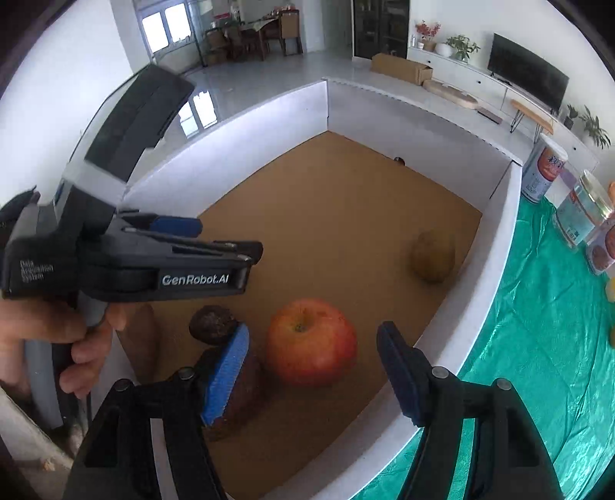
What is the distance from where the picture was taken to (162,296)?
8.6 centimetres

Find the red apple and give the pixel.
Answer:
(311,342)

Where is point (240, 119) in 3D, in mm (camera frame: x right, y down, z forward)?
(-85, -173, 234)

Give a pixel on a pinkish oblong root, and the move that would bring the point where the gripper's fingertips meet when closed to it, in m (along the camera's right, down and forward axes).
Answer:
(140, 346), offset (-0.167, 0.043, 0.047)

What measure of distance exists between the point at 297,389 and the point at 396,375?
0.13 meters

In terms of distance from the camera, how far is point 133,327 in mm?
180

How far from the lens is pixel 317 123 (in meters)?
0.34

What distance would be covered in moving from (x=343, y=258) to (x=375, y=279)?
39 mm

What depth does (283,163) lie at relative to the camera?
0.32 metres

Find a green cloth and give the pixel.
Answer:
(546, 346)

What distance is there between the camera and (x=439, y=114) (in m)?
0.21

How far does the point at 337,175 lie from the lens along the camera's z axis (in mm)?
303

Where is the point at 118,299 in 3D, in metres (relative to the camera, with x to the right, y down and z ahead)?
(-0.077, 0.014, 0.071)

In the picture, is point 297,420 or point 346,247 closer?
point 297,420

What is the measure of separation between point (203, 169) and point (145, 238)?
197mm

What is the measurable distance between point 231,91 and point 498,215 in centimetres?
272.7

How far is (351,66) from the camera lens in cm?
213.7

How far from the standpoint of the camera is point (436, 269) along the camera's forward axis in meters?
0.20

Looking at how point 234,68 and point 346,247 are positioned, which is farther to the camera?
point 234,68

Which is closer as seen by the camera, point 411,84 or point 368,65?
point 411,84

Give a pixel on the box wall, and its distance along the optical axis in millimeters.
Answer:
(488, 269), 121 millimeters
